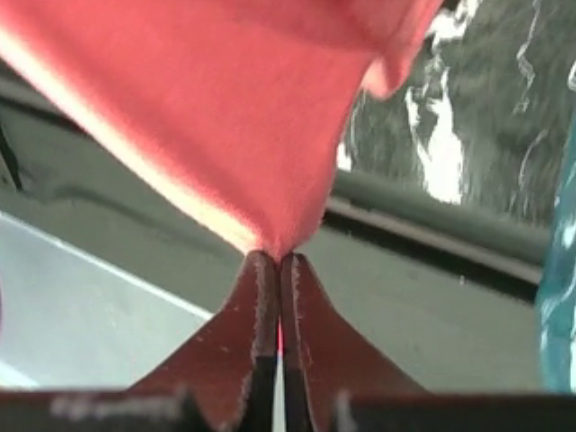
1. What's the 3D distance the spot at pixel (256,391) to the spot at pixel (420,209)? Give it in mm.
The 3D distance between the spot at pixel (256,391) and the spot at pixel (420,209) comes to 238 mm.
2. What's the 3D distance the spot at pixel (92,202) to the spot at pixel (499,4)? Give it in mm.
The 3D distance between the spot at pixel (92,202) and the spot at pixel (499,4) comes to 319 mm.
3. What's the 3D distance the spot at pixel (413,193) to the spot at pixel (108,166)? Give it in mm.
The 3D distance between the spot at pixel (413,193) and the spot at pixel (108,166) comes to 207 mm.
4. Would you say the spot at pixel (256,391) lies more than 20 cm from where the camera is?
no
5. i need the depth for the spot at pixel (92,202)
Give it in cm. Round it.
From the viewpoint of this photo, the spot at pixel (92,202) is 47 cm away.
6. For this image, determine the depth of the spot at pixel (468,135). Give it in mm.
The spot at pixel (468,135) is at a depth of 265 mm.
